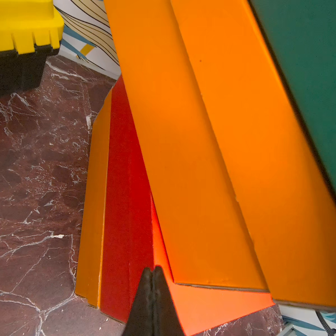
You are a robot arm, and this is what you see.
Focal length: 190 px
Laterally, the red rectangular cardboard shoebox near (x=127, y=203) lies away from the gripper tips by 2.7 centimeters left.
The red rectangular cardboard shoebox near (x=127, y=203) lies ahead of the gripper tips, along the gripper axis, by 10.6 centimeters.
